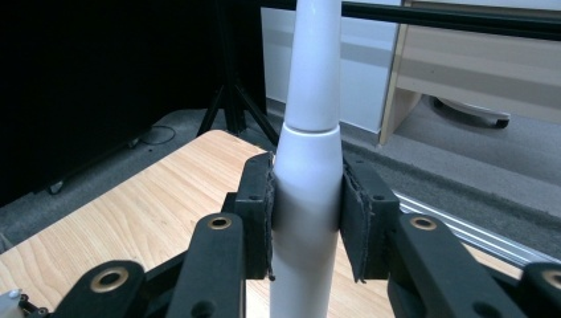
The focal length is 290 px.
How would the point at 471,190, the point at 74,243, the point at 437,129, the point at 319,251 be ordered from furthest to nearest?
1. the point at 437,129
2. the point at 471,190
3. the point at 74,243
4. the point at 319,251

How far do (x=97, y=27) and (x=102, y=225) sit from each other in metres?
1.13

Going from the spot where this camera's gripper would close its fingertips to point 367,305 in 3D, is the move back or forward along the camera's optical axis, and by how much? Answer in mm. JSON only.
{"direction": "forward", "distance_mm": 187}

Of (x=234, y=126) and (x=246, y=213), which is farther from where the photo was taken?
(x=234, y=126)

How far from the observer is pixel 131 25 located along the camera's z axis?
1288 millimetres

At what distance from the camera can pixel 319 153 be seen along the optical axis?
8.5 cm

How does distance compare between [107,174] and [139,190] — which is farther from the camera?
[107,174]

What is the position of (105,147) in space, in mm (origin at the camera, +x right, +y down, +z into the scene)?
(-865, -60, 1419)

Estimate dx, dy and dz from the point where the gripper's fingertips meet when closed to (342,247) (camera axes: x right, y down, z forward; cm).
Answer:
(6.8, 9.9, 24.1)

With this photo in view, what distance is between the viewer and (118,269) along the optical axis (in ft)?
0.20

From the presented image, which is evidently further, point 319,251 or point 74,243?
point 74,243

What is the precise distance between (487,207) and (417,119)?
629 millimetres

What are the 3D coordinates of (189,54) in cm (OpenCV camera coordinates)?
(-49.6, -58.1, 158.9)

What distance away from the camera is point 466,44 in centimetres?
101.1

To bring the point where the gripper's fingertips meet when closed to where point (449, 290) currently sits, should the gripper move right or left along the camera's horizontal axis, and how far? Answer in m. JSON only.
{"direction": "right", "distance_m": 0.021}

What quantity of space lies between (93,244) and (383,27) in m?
1.19

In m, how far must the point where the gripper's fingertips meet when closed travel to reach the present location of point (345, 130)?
1.44

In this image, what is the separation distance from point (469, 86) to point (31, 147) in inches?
69.07

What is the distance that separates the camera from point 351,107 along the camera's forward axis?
4.677 ft

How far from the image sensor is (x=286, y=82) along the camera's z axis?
159.3 cm

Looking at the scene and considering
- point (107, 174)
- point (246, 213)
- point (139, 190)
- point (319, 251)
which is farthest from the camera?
point (107, 174)

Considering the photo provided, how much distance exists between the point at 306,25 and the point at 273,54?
1.56 meters

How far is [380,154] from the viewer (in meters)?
1.38

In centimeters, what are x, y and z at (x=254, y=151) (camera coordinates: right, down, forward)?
(-4.4, -1.4, 51.3)

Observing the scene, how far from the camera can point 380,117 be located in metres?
1.36

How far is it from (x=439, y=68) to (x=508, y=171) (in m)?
0.56

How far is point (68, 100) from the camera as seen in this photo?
47.47 inches
